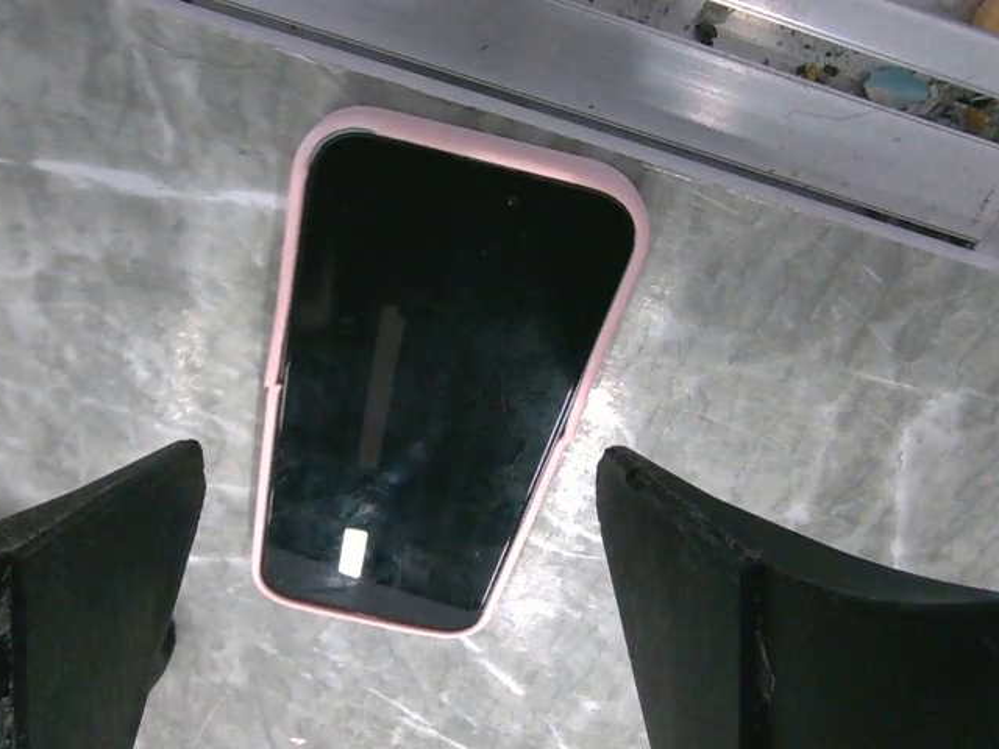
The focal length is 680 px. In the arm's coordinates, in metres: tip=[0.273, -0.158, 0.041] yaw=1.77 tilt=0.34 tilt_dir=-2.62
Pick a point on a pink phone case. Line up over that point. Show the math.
Pink phone case: pixel (437, 361)
Going straight down, the gripper lands at: (415, 390)
Error right in the picture ≈ 0.006 m
Error up in the picture ≈ 0.009 m
Picture right, in the arm's axes = (cos(yaw), sin(yaw)) = (cos(1.77), sin(1.77)) = (-0.198, 0.980)
Picture up, in the arm's axes = (-sin(yaw), cos(yaw)) = (-0.980, -0.198)
Move = error right × picture right + error up × picture up = 0.006 × (-0.198, 0.980) + 0.009 × (-0.980, -0.198) = (-0.010, 0.004) m
New position = tip + move = (0.273, -0.158) + (-0.010, 0.004) = (0.263, -0.154) m
Length of the move = √((-0.010)² + 0.004²) = 0.011 m
Lined up before moving (within 0.02 m)? 0.011 < 0.02, so yes
